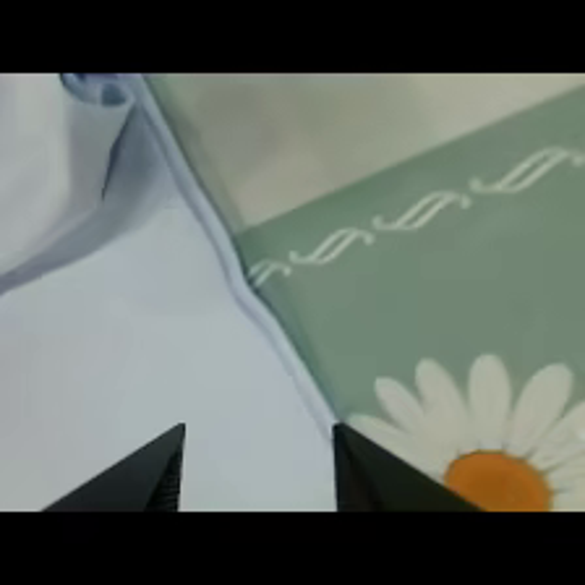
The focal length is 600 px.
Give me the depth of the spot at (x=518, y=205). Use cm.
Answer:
Looks like 19.9 cm.
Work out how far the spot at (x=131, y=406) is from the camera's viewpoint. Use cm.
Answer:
Around 30.9 cm.
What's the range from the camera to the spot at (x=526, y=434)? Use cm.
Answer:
I'd estimate 23.0 cm.
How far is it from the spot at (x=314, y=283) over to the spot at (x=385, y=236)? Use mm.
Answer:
Roughly 34 mm.
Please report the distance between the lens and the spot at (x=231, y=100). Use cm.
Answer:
Roughly 22.2 cm.
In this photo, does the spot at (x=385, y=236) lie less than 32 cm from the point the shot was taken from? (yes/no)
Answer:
Yes.
